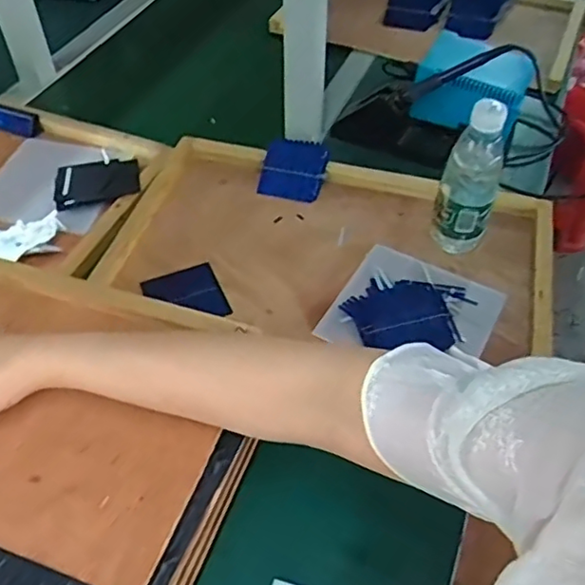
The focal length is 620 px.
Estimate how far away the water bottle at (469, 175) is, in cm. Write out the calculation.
Opposite edges: (496, 100), (447, 253)
Physical span ≈ 17.3 cm
Apparent span = √((496 − 447)² + (253 − 100)²) = 161 px
Depth = focal length × physical span / apparent span = 620 × 17.3 / 161 = 66.6 cm
